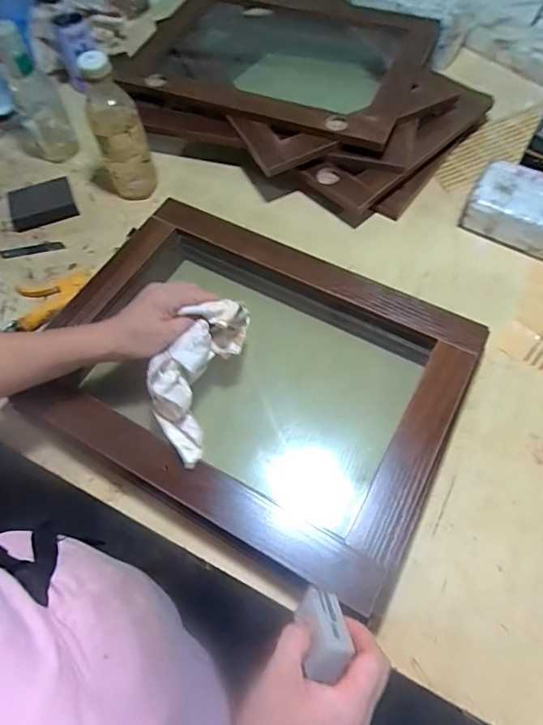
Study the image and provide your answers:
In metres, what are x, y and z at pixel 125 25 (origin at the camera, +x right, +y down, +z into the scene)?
(-0.336, -0.774, 1.056)

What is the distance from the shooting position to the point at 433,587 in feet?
1.547

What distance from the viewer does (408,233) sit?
0.707 m

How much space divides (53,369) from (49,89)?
0.653m

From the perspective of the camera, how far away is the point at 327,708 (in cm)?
30.8

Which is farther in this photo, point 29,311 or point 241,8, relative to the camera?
point 241,8

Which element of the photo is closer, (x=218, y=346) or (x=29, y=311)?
(x=218, y=346)

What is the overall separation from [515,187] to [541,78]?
35.9 cm

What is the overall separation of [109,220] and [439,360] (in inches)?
22.90

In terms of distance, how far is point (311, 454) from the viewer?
582 mm

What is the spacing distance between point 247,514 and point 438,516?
213 millimetres

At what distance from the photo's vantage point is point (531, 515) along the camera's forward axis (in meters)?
0.504

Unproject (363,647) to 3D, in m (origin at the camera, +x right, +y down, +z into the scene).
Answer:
(0.068, 0.211, 0.340)

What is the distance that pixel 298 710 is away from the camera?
310mm

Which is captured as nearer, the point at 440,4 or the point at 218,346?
the point at 218,346

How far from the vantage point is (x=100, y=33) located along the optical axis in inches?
43.43

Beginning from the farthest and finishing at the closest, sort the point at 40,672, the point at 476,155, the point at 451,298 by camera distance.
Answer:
the point at 476,155 > the point at 451,298 > the point at 40,672

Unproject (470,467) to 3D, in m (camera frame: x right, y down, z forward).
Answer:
(0.228, 0.120, 0.527)

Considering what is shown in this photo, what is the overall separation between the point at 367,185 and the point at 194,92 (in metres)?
0.364

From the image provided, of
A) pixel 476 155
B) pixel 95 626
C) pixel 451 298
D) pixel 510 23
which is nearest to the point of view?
pixel 95 626

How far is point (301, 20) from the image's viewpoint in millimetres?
882

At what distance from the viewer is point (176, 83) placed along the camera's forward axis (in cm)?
79.7

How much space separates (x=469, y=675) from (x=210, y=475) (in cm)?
30.9
